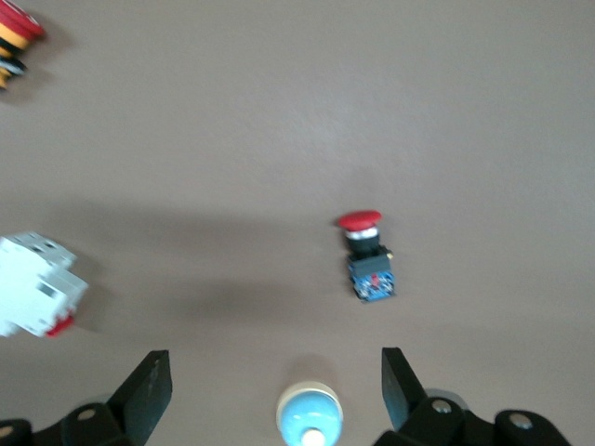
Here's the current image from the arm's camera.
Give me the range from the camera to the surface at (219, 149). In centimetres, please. 32.3 centimetres
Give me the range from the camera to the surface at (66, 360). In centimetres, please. 33.9 centimetres
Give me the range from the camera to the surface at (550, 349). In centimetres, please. 36.9 centimetres
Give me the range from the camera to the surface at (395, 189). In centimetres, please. 33.7 centimetres
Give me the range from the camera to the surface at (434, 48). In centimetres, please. 32.3 centimetres
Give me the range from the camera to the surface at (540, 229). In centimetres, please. 35.1 centimetres
